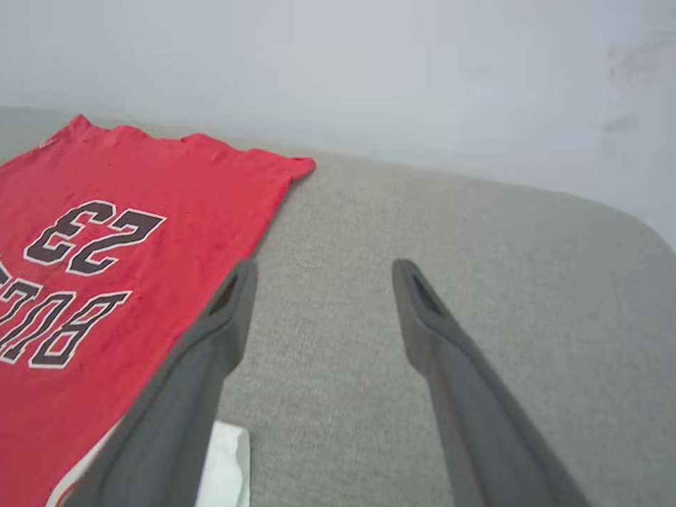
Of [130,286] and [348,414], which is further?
[130,286]

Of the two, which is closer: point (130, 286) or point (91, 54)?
point (130, 286)

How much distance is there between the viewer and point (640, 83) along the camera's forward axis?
45.6 centimetres

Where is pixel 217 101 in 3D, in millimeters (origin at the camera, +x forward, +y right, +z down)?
(624, -225, -283)

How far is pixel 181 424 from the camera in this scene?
2.37 inches

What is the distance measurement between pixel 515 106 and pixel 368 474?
53.1 centimetres

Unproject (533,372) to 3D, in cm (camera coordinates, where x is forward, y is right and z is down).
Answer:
(23.7, 13.2, 8.1)

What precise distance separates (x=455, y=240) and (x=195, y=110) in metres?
0.569

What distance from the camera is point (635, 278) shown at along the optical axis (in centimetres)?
30.9

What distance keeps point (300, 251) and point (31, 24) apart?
78.1 cm

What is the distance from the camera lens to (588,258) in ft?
1.055

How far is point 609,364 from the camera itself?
246 mm

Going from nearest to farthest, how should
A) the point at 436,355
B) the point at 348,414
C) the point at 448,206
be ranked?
the point at 436,355, the point at 348,414, the point at 448,206

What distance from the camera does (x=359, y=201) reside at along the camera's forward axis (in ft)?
1.160

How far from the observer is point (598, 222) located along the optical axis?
369mm

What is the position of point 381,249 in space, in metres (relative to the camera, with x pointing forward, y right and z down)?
(0.303, 0.037, -0.004)

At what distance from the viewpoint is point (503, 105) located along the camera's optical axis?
517 millimetres

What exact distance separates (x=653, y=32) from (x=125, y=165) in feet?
2.169

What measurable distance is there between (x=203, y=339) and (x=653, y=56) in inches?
24.56

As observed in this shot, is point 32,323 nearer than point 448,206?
Yes

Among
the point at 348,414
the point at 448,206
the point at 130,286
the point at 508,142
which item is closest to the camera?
the point at 348,414

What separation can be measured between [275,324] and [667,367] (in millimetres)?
284

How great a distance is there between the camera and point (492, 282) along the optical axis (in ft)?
0.947
